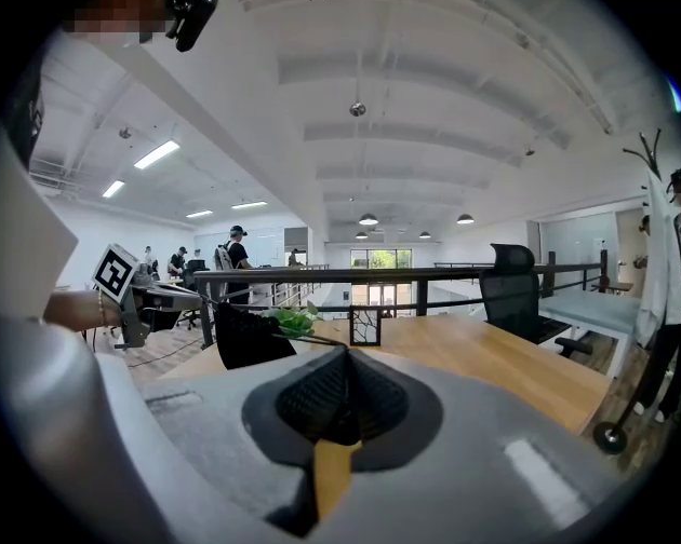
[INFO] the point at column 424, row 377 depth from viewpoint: 64 millimetres
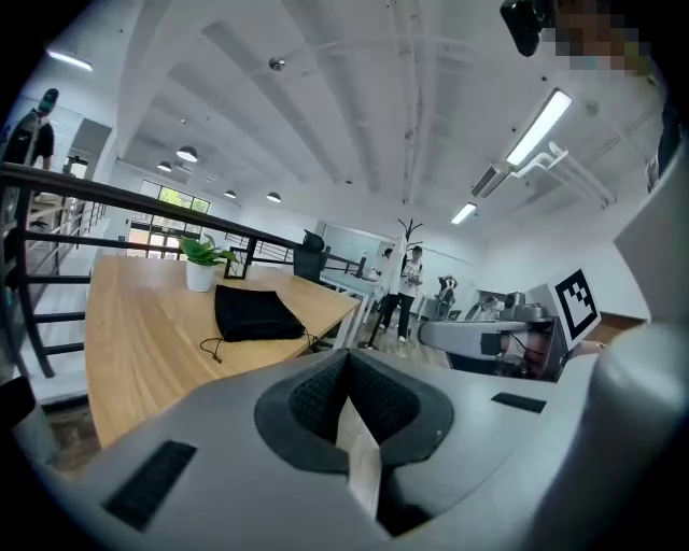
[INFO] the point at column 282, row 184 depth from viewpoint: 5846 millimetres
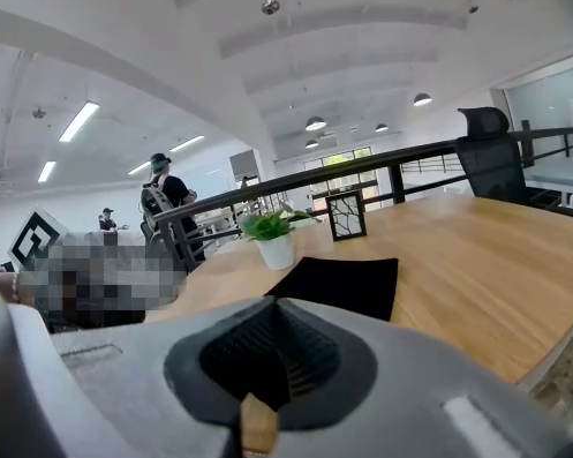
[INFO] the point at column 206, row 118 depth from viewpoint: 1986 millimetres
